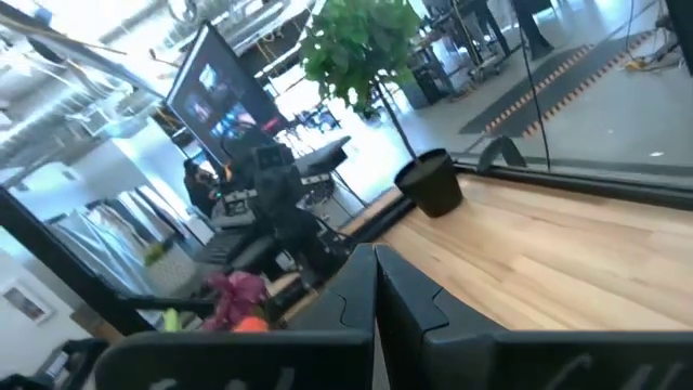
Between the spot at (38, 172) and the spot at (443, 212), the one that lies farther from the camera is the spot at (38, 172).
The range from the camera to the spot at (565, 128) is 2.39 m.
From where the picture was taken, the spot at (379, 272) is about 0.09 m away.
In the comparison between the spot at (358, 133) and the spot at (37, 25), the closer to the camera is the spot at (37, 25).
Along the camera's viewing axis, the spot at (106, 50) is 3.76 m out.
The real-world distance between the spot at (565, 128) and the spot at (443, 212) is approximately 2.22 m.
